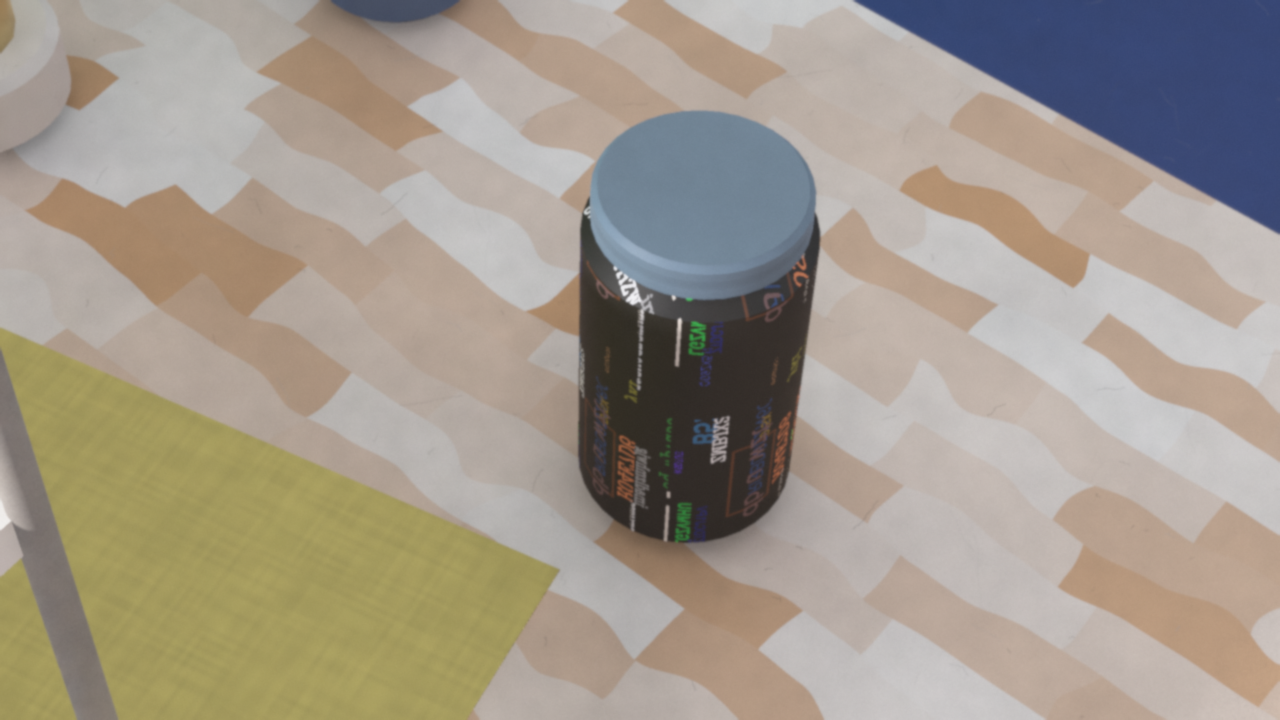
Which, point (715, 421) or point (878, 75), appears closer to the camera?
point (715, 421)

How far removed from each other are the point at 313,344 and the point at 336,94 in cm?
13.0

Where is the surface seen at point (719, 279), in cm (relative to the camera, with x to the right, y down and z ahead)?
(2.3, -2.3, 63.0)

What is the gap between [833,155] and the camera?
85.5 centimetres

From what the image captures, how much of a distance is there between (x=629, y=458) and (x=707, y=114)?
116mm

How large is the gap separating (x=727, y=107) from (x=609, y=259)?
240 millimetres

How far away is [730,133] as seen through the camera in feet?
2.170

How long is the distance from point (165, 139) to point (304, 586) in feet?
0.722

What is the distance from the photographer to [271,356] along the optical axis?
78.3 cm

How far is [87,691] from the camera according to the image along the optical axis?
57.1cm

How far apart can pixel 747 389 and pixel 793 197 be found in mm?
64

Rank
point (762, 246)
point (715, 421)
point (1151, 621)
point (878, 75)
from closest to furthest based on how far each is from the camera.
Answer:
point (762, 246) < point (715, 421) < point (1151, 621) < point (878, 75)

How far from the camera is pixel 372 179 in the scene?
83.9 cm

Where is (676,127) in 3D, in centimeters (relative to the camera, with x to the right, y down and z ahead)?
(1.1, -7.1, 66.3)

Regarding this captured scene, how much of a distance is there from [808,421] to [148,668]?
0.243 meters

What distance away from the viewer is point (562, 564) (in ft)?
2.393

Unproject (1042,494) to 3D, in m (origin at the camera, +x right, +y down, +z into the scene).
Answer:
(0.140, 0.047, 0.753)

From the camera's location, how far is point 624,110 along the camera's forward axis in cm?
86.7

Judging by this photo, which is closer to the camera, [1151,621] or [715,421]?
[715,421]

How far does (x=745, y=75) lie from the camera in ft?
2.893

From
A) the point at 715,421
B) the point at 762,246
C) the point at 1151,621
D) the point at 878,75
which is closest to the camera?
the point at 762,246

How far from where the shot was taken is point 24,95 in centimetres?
82.7

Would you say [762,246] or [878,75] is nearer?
[762,246]
